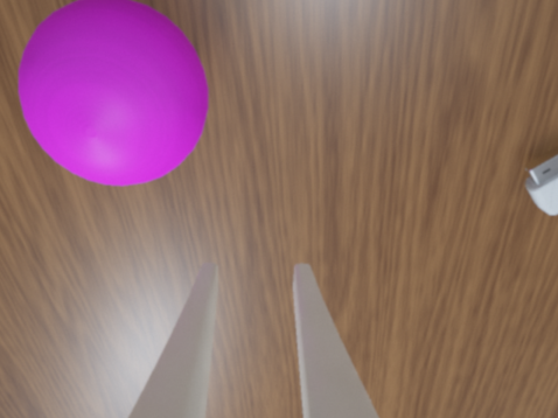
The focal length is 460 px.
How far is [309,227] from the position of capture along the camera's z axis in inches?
8.38

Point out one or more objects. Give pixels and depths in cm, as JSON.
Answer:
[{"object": "ball", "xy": [113, 90], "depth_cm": 12.1}]

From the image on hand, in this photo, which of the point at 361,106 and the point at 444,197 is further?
the point at 444,197

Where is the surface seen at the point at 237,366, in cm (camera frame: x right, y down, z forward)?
(-2.4, 9.2, 26.6)

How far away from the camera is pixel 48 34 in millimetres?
124

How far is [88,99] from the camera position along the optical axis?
12.1 cm

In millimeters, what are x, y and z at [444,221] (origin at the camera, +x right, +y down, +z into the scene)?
(75, 6, 212)

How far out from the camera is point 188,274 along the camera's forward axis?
0.227m

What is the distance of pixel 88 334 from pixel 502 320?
0.737ft

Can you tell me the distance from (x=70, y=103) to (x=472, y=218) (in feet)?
0.562

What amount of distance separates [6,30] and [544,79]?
0.642 ft

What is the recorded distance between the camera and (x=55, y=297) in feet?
0.767

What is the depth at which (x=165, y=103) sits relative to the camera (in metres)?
0.129

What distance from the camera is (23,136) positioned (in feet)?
0.608

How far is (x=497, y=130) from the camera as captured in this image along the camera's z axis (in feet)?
0.619

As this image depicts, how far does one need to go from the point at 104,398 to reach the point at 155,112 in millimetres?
225
